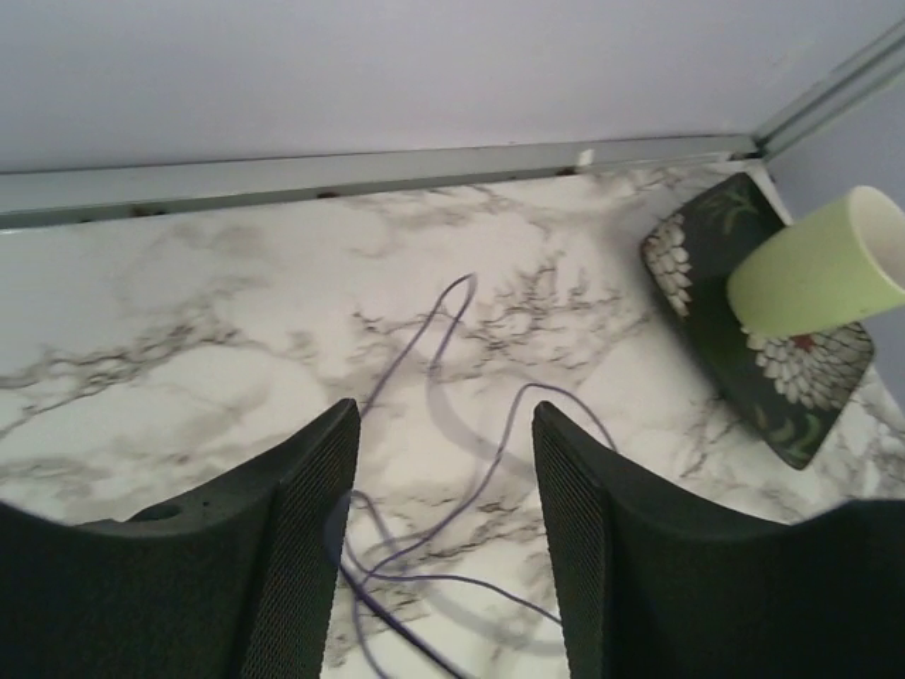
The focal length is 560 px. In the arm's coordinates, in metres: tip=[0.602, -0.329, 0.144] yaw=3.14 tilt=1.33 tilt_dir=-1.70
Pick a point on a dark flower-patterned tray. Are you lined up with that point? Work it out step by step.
Dark flower-patterned tray: at (789, 385)
Going straight down, the gripper lands at: (315, 483)
Offset right in the picture: about 0.353 m
Offset up in the picture: about 0.097 m
Picture right, in the arm's axes = (cos(yaw), sin(yaw)) = (cos(3.14), sin(3.14)) = (-1.000, 0.002)
Picture up, in the arm's axes = (-sin(yaw), cos(yaw)) = (-0.002, -1.000)
Move = offset right * picture right + offset up * picture up = 0.353 * (-1.000, 0.002) + 0.097 * (-0.002, -1.000) = (-0.353, -0.096) m
Goal = tip + move = (0.602, -0.329) + (-0.353, -0.096) = (0.249, -0.425) m
Distance to move = sqrt((-0.353)^2 + (-0.096)^2) = 0.366 m
Lined up (within 0.02 m)? 0.366 >= 0.02, so no
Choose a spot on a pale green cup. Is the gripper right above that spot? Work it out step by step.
Pale green cup: at (830, 269)
Going straight down, the gripper lands at: (315, 483)
Offset right in the picture: about 0.294 m
Offset up in the picture: about 0.140 m
Picture right, in the arm's axes = (cos(yaw), sin(yaw)) = (cos(3.14), sin(3.14)) = (-1.000, 0.002)
Picture up, in the arm's axes = (-sin(yaw), cos(yaw)) = (-0.002, -1.000)
Move = offset right * picture right + offset up * picture up = 0.294 * (-1.000, 0.002) + 0.140 * (-0.002, -1.000) = (-0.294, -0.139) m
Goal = tip + move = (0.602, -0.329) + (-0.294, -0.139) = (0.308, -0.468) m
Distance to move = sqrt((-0.294)^2 + (-0.139)^2) = 0.325 m
Lined up (within 0.02 m)? 0.325 >= 0.02, so no
